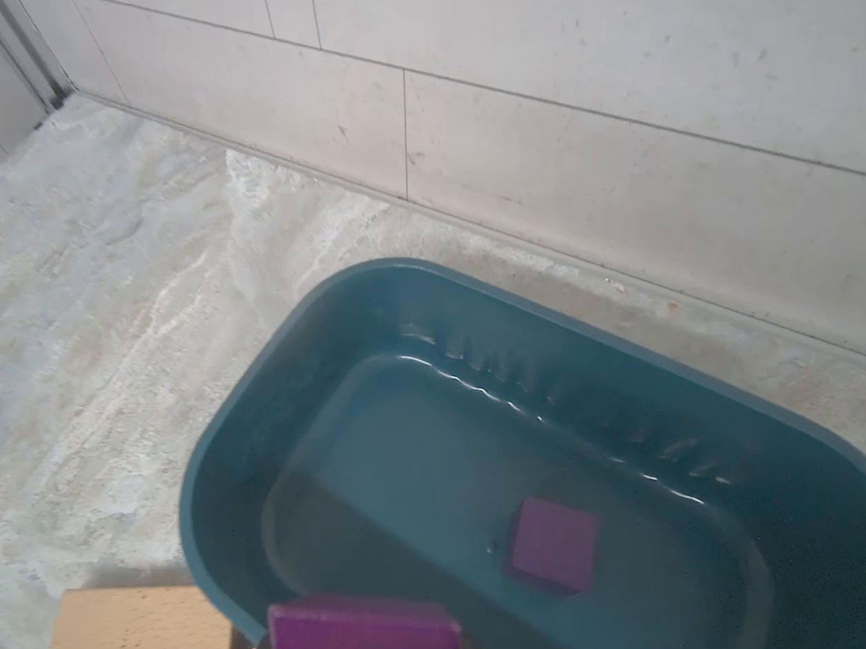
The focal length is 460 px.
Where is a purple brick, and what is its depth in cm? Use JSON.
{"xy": [553, 531], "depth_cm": 19.5}
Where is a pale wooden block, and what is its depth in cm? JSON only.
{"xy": [113, 623], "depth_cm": 22.1}
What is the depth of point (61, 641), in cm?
22.2
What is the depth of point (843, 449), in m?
0.162
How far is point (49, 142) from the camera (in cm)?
42.5
